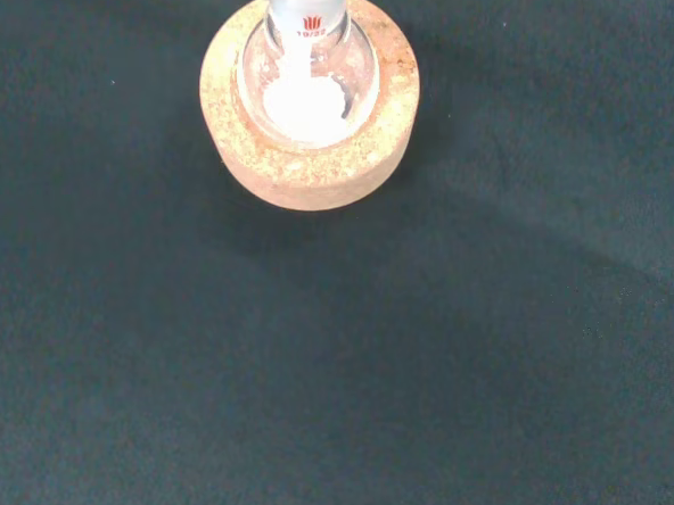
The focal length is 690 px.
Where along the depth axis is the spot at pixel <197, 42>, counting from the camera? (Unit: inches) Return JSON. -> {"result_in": 11.1}
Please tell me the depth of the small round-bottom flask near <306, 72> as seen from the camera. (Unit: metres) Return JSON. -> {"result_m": 0.225}
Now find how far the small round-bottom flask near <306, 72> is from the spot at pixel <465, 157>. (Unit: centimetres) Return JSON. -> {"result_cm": 7.9}
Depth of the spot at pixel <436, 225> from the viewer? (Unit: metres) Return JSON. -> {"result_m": 0.265}
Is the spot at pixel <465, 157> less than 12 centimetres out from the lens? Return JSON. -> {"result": false}
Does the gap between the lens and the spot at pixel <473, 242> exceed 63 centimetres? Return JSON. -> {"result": false}
